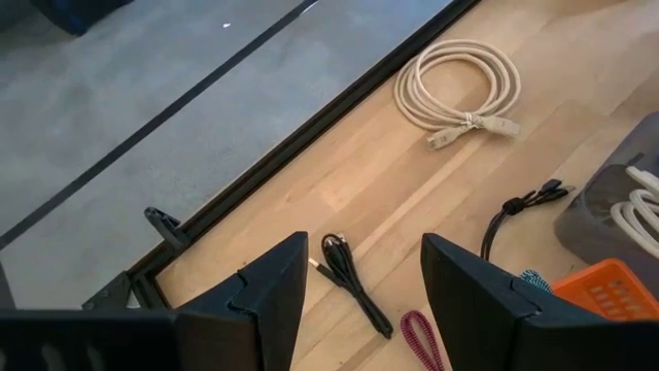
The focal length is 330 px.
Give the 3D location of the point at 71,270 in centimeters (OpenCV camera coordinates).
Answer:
(-111.7, 35.0, 141.1)

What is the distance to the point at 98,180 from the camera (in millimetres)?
1596

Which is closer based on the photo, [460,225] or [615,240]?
[615,240]

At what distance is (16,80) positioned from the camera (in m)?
2.042

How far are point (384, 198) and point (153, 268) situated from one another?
0.958 ft

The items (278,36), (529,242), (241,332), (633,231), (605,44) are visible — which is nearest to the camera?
(241,332)

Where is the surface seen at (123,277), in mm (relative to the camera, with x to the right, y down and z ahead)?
(-248, 105, 392)

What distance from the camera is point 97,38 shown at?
2081 mm

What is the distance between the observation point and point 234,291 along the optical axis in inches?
2.60

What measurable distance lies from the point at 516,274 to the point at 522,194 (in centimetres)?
9.2

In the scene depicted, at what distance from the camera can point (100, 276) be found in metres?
1.372

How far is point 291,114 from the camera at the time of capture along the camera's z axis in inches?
60.99

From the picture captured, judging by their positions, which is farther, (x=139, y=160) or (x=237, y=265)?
(x=139, y=160)

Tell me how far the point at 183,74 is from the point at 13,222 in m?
1.084

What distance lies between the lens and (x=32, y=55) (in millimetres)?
2123

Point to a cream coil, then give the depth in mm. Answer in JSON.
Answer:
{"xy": [464, 92], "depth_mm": 443}

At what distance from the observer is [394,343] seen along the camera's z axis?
0.334 meters

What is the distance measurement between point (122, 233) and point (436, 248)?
1660 mm
